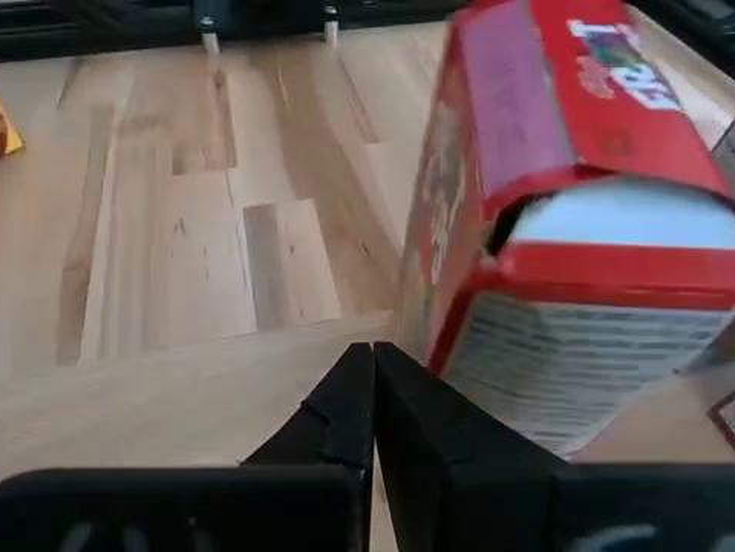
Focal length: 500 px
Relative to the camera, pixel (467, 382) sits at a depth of 10.1 cm.
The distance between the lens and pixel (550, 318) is 8.0 cm.
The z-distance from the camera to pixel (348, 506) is 3.5 cm.
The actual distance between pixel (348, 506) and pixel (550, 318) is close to 5.4 cm.
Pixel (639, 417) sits 18.3 cm from the camera.
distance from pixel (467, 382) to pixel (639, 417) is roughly 11.5 cm
